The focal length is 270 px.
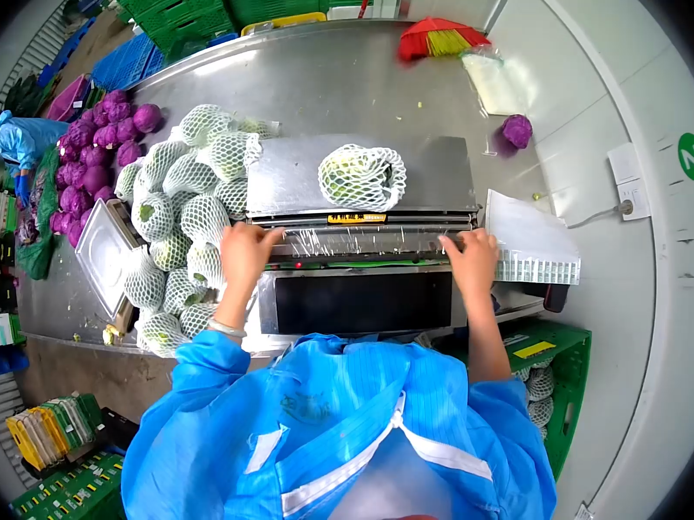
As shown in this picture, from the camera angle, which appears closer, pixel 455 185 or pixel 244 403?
pixel 244 403

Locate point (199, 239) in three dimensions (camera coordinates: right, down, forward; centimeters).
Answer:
(-34.0, -4.8, 55.0)

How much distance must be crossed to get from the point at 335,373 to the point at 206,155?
1.813 feet

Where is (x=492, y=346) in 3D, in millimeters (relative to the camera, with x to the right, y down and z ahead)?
(241, 140, 375)

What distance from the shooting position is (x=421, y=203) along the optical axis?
519 millimetres

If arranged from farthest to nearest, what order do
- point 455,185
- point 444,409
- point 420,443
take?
1. point 455,185
2. point 444,409
3. point 420,443

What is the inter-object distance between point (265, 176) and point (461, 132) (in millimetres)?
614

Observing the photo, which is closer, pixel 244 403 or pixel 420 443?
pixel 420 443

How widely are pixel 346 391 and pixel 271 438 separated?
77 millimetres

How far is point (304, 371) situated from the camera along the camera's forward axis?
0.275 meters

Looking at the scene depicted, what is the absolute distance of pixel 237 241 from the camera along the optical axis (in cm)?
43.7

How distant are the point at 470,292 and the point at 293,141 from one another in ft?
1.506

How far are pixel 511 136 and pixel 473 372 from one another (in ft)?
2.275

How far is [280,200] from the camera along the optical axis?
515mm

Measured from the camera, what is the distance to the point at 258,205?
20.35 inches

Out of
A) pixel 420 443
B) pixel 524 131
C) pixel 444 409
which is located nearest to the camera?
pixel 420 443

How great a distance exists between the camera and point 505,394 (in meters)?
0.317

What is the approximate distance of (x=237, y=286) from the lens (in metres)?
0.404

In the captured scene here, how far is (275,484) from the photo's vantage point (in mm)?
115

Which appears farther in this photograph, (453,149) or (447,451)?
(453,149)

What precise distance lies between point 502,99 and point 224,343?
1.056 meters

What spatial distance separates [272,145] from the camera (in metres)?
0.525

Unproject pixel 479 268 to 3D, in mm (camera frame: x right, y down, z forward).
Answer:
(224, 13, 412)
